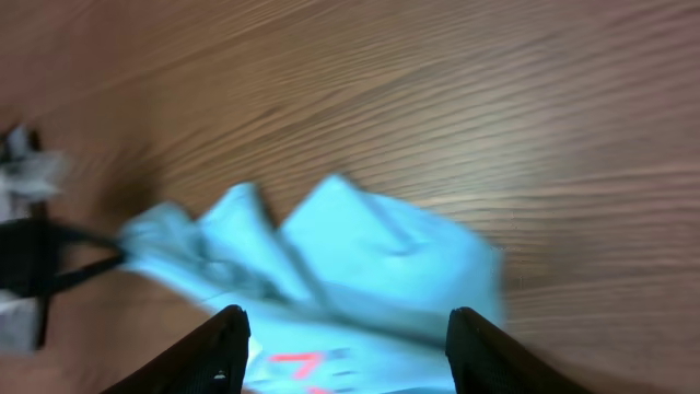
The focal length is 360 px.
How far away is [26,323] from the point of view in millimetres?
487

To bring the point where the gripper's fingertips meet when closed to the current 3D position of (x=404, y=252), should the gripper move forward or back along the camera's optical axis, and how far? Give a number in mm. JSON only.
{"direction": "forward", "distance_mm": 226}

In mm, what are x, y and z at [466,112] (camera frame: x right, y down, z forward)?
(103, -72, 306)

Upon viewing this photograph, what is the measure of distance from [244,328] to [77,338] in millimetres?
541

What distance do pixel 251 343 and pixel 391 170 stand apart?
0.22 metres

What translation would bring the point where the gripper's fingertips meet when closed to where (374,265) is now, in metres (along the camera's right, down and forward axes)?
(0.026, 0.030, 0.235)

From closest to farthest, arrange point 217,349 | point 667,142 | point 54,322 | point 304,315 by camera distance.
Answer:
1. point 217,349
2. point 667,142
3. point 304,315
4. point 54,322

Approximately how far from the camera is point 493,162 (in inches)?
11.67

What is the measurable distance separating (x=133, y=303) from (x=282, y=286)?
0.741 ft

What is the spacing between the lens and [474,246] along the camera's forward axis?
0.30 m

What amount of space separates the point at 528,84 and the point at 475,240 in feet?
0.44

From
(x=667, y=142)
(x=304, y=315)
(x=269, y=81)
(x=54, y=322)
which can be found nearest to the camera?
(x=667, y=142)

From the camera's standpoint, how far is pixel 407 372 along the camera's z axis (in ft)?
0.99

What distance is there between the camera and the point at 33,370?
20.20 inches

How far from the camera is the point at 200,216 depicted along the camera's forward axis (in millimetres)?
409

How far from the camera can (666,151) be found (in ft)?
0.83

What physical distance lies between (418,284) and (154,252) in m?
0.29

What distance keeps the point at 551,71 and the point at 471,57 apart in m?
0.06

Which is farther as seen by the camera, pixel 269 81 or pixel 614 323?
pixel 269 81

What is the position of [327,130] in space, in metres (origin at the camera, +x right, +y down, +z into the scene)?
(-0.019, -0.064, 0.354)

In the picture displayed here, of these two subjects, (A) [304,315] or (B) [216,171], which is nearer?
(A) [304,315]

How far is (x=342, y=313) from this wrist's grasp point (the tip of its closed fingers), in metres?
0.26

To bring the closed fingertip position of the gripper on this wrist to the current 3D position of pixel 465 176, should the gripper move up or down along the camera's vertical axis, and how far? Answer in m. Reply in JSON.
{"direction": "up", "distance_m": 0.051}

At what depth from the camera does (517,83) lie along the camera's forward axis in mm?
292

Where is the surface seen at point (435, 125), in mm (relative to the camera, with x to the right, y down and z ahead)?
(79, -62, 315)

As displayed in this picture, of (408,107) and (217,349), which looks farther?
(408,107)

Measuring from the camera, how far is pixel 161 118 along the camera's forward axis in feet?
1.43
